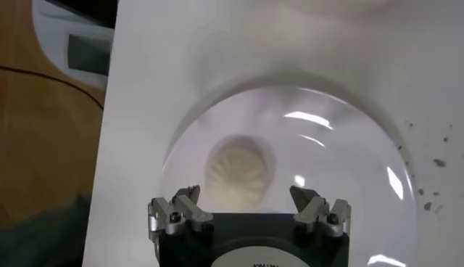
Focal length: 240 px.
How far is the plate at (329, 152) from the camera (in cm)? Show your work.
True span ≈ 28.6 cm
Edge pixels: (190, 124), (416, 209)
Span in the image = √((416 − 190)² + (209 − 124)²) = 241 px
Depth = focal length × true span / span in the image = 240 × 28.6 / 241 = 28.5 cm
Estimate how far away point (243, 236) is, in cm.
14.1
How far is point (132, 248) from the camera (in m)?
0.339
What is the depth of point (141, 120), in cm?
32.8
